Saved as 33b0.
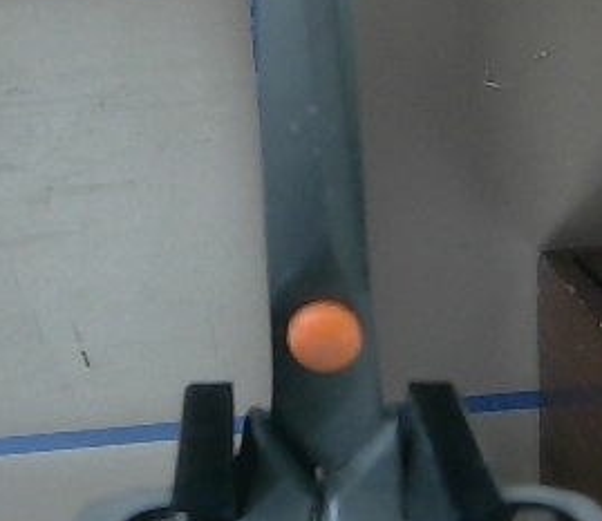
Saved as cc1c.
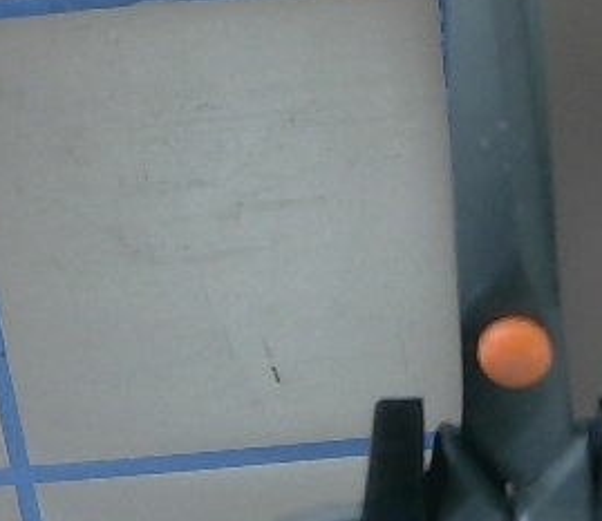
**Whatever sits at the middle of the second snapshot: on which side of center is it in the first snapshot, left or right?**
left

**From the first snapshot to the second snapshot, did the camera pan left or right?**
left

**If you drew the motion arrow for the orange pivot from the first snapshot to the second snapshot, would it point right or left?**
right

